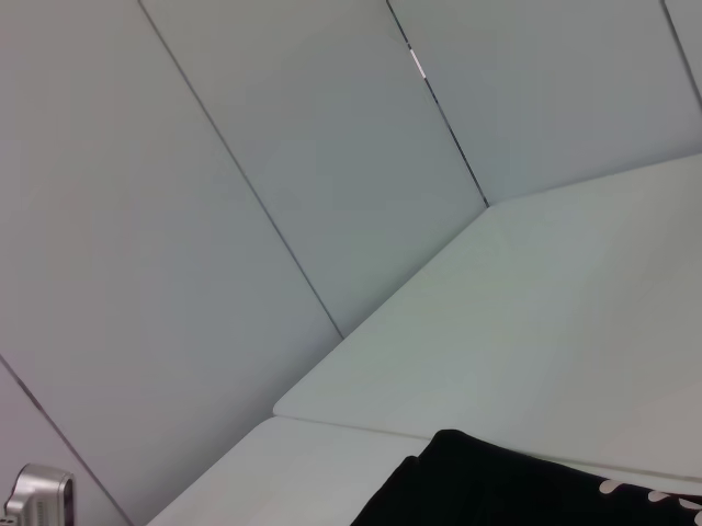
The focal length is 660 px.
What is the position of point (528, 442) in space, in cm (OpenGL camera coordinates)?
(14.4, -15.0, -56.6)

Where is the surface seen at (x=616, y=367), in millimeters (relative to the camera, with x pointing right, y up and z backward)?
(229, -90, -592)

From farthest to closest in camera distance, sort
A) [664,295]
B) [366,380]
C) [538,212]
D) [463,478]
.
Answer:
[538,212]
[366,380]
[664,295]
[463,478]

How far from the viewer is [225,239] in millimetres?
930

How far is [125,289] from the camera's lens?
857 mm

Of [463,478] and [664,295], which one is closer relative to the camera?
[463,478]

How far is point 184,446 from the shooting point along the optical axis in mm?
899

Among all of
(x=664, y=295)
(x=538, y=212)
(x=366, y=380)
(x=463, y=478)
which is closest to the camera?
(x=463, y=478)

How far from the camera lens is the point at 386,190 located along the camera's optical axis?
3.541ft

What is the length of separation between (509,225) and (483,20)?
12.27 inches

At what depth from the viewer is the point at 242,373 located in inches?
37.18

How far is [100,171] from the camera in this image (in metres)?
0.839

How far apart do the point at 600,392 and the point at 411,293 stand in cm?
47.4

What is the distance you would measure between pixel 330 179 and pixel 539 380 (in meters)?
0.503

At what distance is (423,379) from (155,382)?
1.191 feet

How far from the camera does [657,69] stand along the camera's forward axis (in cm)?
87.8

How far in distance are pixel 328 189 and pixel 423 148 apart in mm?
202

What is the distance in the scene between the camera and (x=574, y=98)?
972 mm

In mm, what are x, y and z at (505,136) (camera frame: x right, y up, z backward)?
(239, 210, -1083)

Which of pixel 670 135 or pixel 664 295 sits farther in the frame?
pixel 670 135

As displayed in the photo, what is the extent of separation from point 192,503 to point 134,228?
0.350 m

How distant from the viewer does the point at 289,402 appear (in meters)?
0.902
